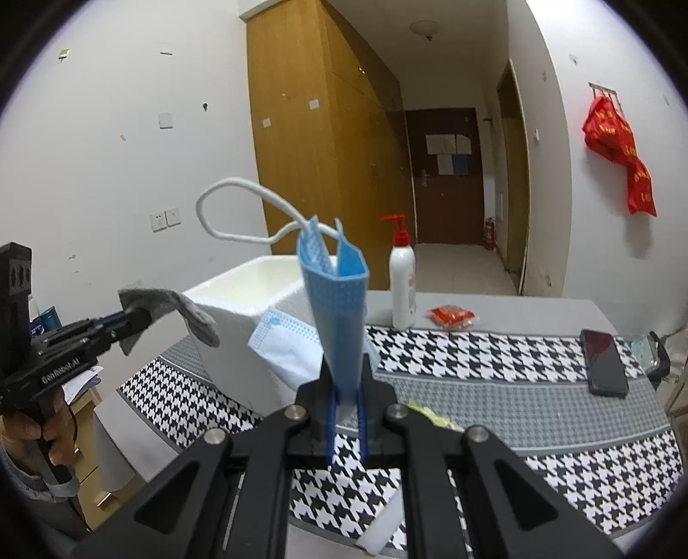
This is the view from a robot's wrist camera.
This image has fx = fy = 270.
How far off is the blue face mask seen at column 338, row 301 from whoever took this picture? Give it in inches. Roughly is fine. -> approx. 3 inches
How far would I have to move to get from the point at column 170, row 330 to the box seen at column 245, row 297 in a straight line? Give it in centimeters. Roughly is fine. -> approx. 103 centimeters
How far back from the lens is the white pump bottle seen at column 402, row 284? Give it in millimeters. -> approx. 427 millimeters
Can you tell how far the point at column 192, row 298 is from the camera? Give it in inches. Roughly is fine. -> approx. 11 inches
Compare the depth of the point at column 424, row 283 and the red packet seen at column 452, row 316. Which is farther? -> the point at column 424, row 283
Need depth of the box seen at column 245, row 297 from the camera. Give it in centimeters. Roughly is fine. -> approx. 39 centimeters
